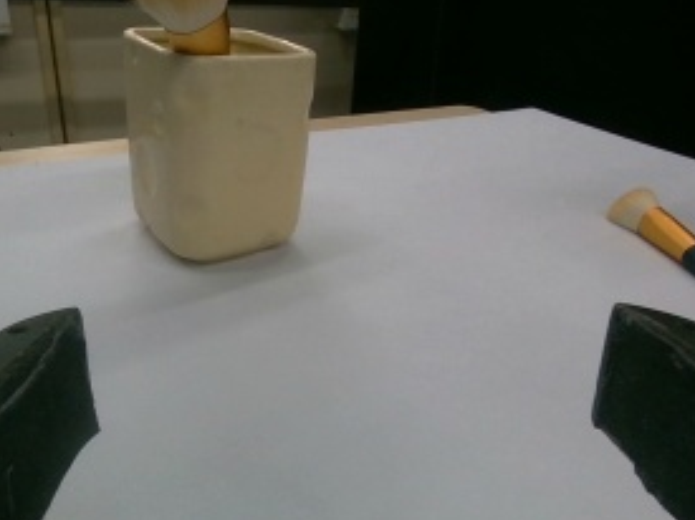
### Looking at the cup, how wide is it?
Around 3.8 in across.

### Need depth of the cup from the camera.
About 10.3 in from the camera.

